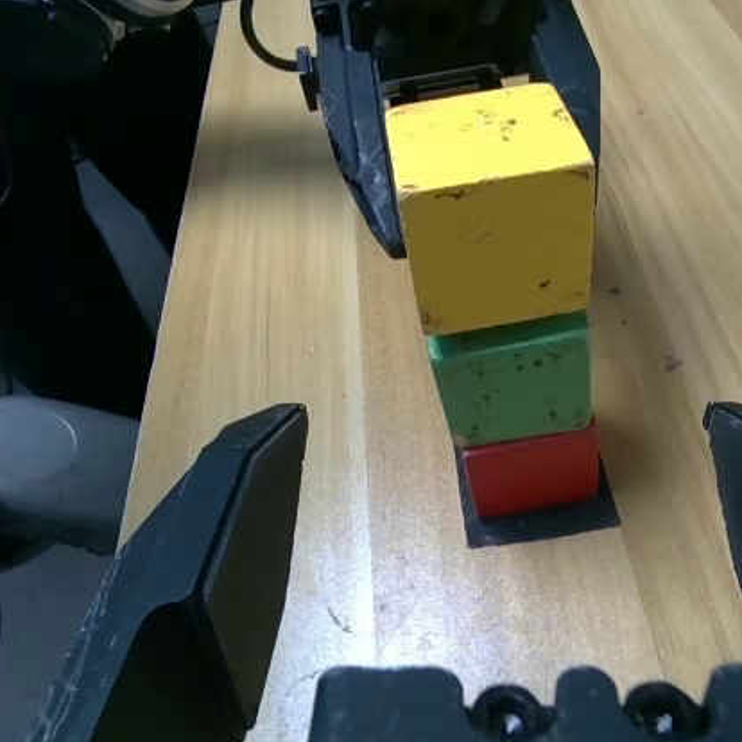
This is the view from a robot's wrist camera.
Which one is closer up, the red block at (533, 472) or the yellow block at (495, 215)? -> The yellow block.
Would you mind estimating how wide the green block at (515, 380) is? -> 3.9 cm.
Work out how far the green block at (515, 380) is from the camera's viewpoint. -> 18.0 cm.
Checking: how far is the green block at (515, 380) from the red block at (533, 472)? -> 4.2 cm.
